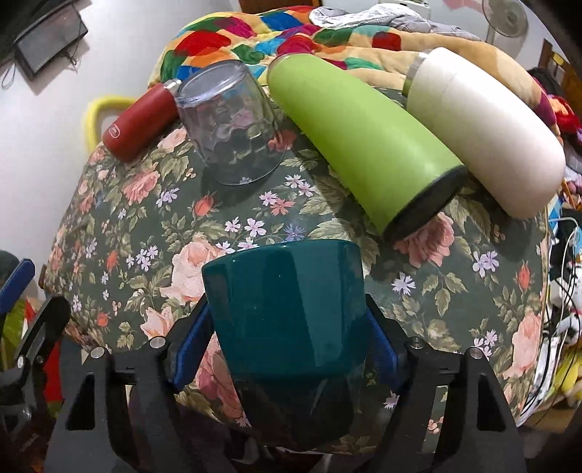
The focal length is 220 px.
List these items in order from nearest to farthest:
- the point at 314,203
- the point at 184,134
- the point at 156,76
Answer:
1. the point at 314,203
2. the point at 184,134
3. the point at 156,76

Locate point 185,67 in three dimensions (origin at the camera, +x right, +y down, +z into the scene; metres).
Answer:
(-0.262, -0.461, 0.423)

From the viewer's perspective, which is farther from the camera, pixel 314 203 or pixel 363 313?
pixel 314 203

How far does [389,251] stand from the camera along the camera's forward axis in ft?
0.434

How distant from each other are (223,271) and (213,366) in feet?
0.295

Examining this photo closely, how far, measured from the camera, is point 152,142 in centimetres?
24.3

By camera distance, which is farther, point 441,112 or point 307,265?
point 441,112

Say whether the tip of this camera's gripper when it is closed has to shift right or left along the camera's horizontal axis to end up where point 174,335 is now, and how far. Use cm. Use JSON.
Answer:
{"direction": "left", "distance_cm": 4.5}

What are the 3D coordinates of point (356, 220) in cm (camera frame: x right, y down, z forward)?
(4.8, -1.3, 14.4)

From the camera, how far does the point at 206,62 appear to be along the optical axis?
418mm

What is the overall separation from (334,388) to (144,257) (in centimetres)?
18.0

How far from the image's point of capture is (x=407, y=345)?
0.070m

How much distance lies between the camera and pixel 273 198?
0.164 meters

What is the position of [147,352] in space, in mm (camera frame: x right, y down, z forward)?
(-51, 42, 66)

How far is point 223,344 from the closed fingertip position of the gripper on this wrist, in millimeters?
54

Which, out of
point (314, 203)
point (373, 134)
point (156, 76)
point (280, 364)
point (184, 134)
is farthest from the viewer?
point (156, 76)

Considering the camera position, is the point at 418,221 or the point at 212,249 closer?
the point at 418,221

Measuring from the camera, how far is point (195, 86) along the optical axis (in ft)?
0.376

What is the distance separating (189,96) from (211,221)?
95 millimetres

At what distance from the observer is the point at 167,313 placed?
149mm

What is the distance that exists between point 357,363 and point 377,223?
69mm

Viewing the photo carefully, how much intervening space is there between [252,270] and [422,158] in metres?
0.089

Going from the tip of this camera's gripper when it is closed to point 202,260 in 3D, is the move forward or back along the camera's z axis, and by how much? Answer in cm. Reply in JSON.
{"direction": "forward", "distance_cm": 2.8}

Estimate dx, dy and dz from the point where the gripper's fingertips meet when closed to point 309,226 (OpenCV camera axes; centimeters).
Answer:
(1.6, -4.6, 2.1)

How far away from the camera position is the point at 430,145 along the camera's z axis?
0.278ft

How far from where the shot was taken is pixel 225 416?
114 millimetres

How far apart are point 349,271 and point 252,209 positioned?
0.100 meters
